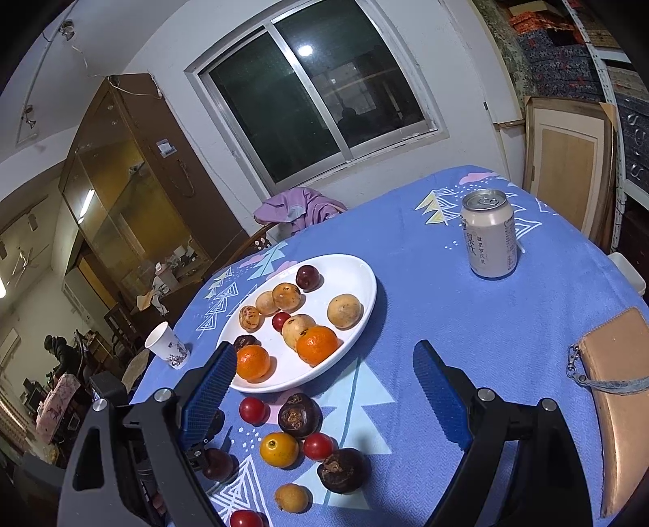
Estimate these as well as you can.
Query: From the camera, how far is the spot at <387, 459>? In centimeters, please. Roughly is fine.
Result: 16 cm
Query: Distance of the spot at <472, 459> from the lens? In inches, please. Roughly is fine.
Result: 2 in
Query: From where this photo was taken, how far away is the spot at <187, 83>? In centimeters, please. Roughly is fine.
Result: 101 cm
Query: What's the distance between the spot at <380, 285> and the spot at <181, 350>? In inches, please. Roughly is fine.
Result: 16 in
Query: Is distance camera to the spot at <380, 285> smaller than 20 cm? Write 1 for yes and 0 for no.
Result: 0
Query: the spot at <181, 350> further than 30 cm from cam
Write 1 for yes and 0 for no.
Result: 1
